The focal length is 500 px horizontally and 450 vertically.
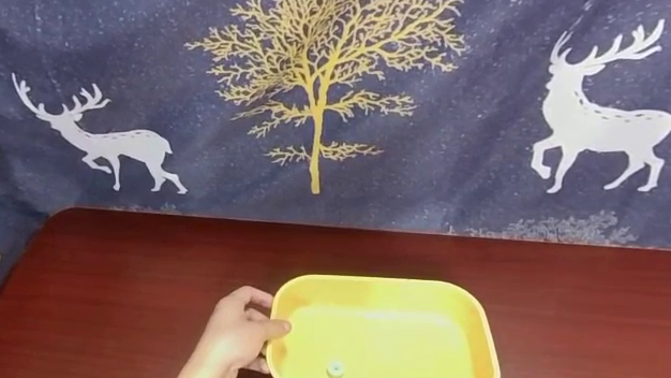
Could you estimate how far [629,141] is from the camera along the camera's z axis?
0.642 meters

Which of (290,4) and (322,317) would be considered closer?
(290,4)

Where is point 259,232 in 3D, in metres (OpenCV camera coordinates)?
(-0.122, 0.078, 0.800)

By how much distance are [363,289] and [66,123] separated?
0.432 meters

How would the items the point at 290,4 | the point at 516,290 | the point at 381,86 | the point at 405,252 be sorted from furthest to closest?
the point at 405,252 → the point at 516,290 → the point at 381,86 → the point at 290,4

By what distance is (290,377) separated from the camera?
0.610m

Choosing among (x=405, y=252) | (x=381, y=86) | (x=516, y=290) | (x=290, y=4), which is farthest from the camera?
(x=405, y=252)

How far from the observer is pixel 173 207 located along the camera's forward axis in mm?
766

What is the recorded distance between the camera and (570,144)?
0.652 metres

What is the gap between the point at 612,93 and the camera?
59.9 centimetres

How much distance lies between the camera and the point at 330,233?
0.813m

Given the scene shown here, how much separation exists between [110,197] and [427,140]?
495mm

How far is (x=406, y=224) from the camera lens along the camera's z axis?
0.785 m

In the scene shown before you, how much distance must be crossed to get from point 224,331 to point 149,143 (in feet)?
0.977

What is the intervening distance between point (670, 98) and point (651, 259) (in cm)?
27.8

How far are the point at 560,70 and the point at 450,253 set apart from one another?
32.2cm

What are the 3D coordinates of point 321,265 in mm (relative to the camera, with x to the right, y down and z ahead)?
(-23, 124, 747)

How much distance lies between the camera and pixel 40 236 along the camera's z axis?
75.0 centimetres

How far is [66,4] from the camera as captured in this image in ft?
1.567

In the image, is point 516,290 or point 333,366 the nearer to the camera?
point 333,366

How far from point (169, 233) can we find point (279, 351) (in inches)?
11.72

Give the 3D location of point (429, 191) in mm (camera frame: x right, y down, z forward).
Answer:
(127, 4, 721)
